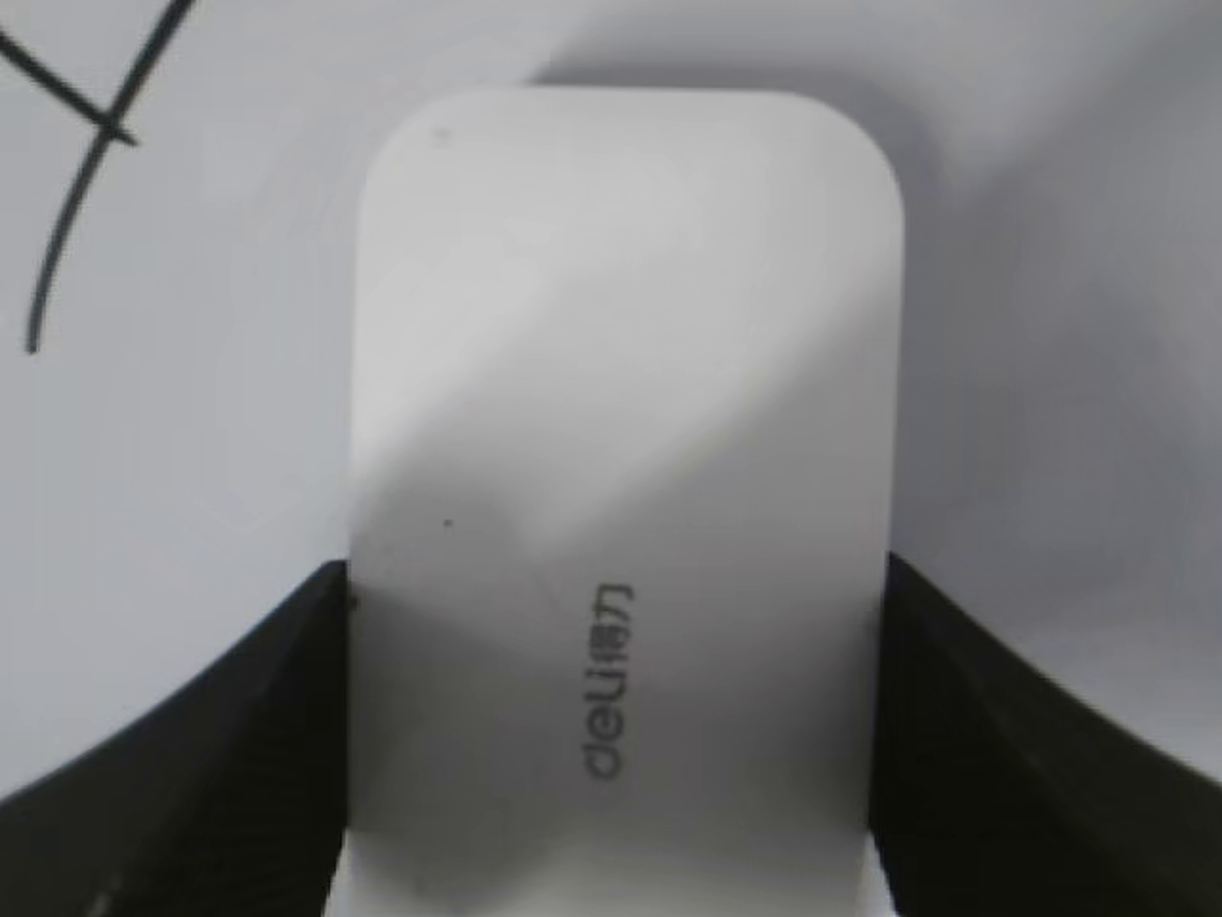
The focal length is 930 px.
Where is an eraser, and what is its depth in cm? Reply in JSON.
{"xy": [623, 438], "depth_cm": 10.1}
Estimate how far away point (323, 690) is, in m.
0.10
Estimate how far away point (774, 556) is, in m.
0.10
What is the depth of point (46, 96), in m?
0.16
